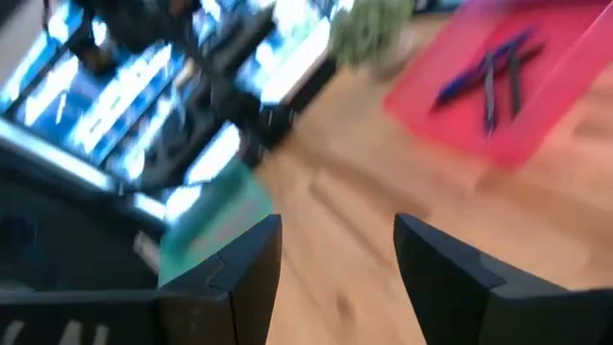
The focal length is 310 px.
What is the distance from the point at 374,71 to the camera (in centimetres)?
62.0

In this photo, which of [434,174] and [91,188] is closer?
[434,174]

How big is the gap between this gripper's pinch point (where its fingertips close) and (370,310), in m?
0.269

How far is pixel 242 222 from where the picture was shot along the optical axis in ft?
1.977

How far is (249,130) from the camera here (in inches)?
28.97

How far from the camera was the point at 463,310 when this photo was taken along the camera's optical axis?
0.067 metres

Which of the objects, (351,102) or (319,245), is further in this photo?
(351,102)

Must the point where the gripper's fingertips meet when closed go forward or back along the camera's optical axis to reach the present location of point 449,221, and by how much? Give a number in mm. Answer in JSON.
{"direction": "forward", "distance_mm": 227}

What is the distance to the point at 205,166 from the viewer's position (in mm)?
1055

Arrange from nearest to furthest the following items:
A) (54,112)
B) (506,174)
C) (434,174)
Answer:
(506,174) → (434,174) → (54,112)

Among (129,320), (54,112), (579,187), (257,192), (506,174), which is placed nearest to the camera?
(129,320)

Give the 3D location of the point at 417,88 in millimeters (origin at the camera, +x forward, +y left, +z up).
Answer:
(441, -150, 121)

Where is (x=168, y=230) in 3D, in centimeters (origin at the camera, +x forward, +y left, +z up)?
(71.0, 33.0, -13.1)

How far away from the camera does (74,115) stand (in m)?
3.206

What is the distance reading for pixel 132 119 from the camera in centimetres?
340.7

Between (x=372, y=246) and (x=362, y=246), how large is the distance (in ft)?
0.048

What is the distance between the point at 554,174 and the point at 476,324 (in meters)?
0.304

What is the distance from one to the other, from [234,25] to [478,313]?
126.0 centimetres

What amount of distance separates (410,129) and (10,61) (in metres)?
3.856

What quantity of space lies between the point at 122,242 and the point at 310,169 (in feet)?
1.490

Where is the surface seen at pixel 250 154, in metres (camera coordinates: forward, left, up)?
(0.747, 0.148, 0.045)

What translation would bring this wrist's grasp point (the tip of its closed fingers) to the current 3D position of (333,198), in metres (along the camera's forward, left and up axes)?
(0.376, -0.023, -0.021)

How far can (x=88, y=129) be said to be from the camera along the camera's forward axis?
3.295 metres

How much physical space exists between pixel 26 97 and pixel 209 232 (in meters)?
3.581

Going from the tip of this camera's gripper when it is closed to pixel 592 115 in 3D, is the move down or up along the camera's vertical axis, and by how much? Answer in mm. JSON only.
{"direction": "up", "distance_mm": 75}

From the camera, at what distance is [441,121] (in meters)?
0.427

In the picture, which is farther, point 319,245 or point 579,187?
point 319,245
